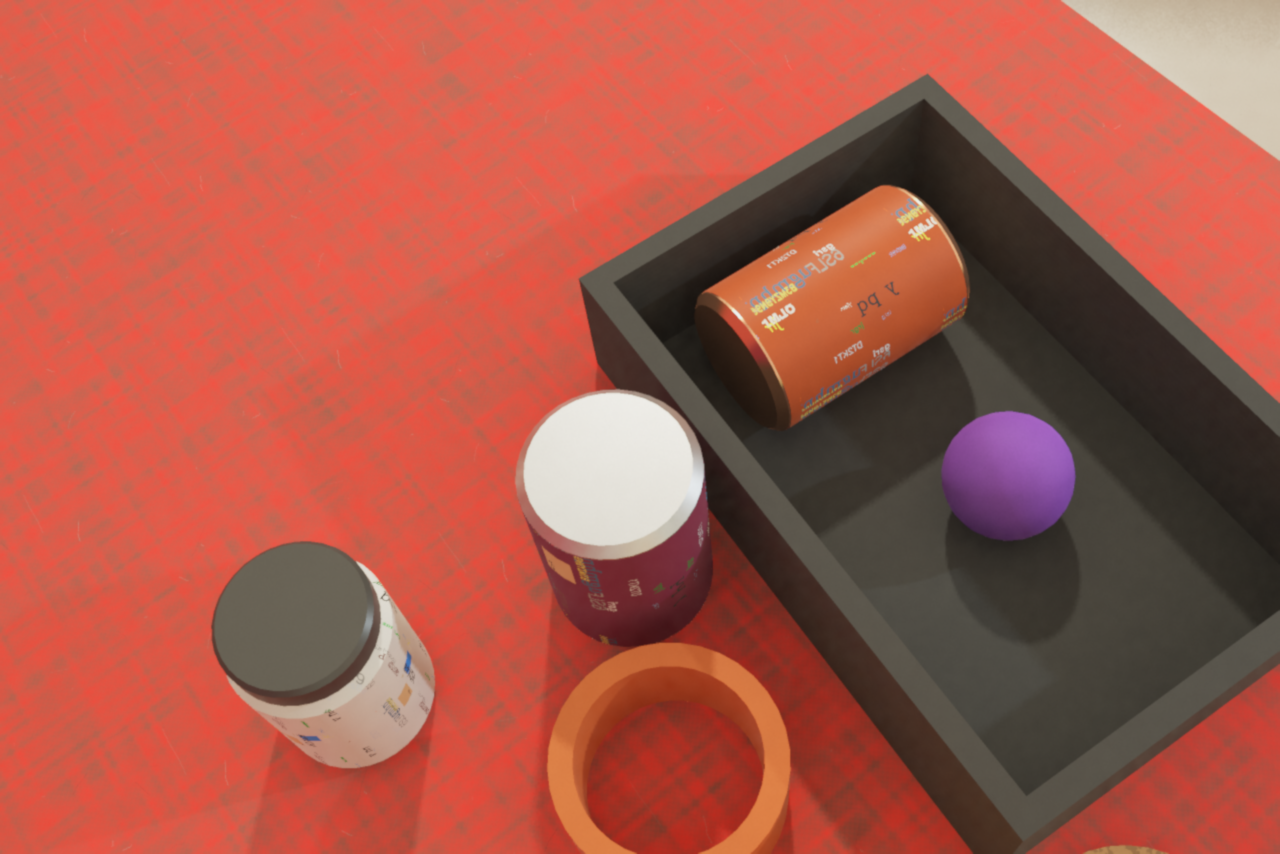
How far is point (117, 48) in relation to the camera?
0.806 metres

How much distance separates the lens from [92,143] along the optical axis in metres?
0.771

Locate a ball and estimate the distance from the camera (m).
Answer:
[1008, 476], 0.564 m

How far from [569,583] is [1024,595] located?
205mm

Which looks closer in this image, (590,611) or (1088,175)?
(590,611)

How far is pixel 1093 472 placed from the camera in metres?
0.619

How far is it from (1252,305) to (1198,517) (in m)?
0.123

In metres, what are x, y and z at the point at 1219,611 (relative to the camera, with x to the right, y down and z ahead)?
(0.252, 0.080, 0.583)

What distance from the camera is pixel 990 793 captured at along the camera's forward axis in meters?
0.485

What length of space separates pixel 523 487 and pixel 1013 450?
8.19 inches

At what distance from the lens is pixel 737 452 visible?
1.833 ft

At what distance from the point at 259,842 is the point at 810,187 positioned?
38.7cm

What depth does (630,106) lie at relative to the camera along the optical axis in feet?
2.462

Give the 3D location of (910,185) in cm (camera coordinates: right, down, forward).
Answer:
(14.1, -12.5, 69.7)

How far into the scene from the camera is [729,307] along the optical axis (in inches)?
23.30

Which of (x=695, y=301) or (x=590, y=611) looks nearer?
(x=590, y=611)

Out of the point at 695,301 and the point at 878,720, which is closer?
the point at 878,720

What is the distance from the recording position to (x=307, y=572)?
0.519m
